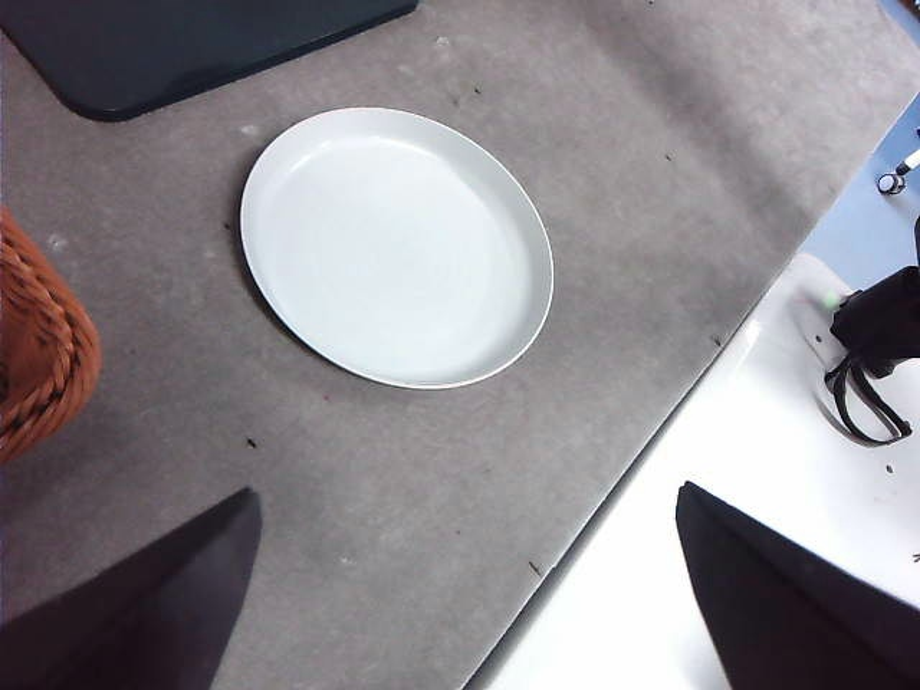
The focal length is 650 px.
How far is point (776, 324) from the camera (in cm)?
49.9
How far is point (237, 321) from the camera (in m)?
0.340
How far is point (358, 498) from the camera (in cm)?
32.6
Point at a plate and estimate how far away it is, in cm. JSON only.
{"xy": [396, 245], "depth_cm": 39.2}
